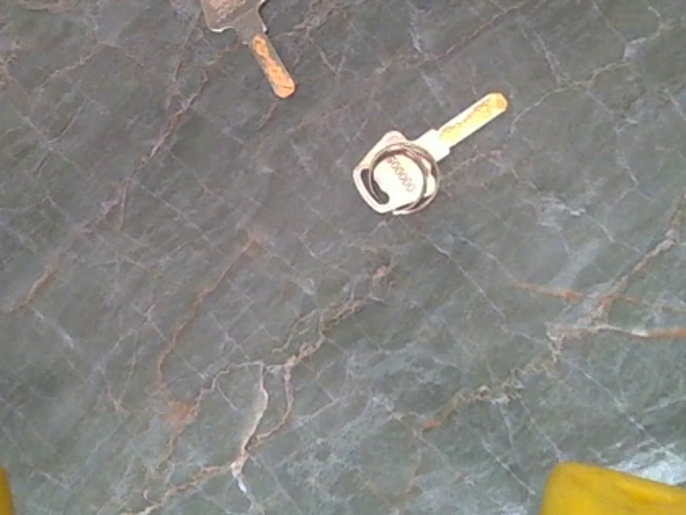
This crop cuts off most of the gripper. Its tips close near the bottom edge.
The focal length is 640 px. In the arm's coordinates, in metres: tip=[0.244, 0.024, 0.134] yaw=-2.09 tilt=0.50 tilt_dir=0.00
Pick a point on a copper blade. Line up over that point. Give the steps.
Copper blade: pixel (271, 66)
Spot straight below the gripper: (372, 354)
Error right in the image ≈ -0.033 m
Error up in the image ≈ 0.096 m
Image right, in the arm's axes = (cos(yaw), sin(yaw)) = (cos(-2.09), sin(-2.09)) = (-0.496, -0.868)
Image up, in the arm's axes = (-sin(yaw), cos(yaw)) = (0.868, -0.496)
Move = error right · image right + error up · image up = -0.033 · (-0.496, -0.868) + 0.096 · (0.868, -0.496) = (0.100, -0.019) m
Target = tip + move = (0.244, 0.024) + (0.100, -0.019) = (0.344, 0.005) m
Length of the move = √(0.100² + (-0.019)²) = 0.102 m
Lined up already (within 0.02 m)? 0.102 ≥ 0.02, so no
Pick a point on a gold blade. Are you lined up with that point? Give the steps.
Gold blade: pixel (474, 116)
Spot straight below the gripper: (372, 354)
Error right in the image ≈ 0.032 m
Error up in the image ≈ 0.076 m
Image right, in the arm's axes = (cos(yaw), sin(yaw)) = (cos(-2.09), sin(-2.09)) = (-0.496, -0.868)
Image up, in the arm's axes = (-sin(yaw), cos(yaw)) = (0.868, -0.496)
Move = error right · image right + error up · image up = 0.032 · (-0.496, -0.868) + 0.076 · (0.868, -0.496) = (0.050, -0.065) m
Target = tip + move = (0.244, 0.024) + (0.050, -0.065) = (0.294, -0.041) m
Length of the move = √(0.050² + (-0.065)²) = 0.082 m
Lined up (within 0.02 m)? 0.082 ≥ 0.02, so no
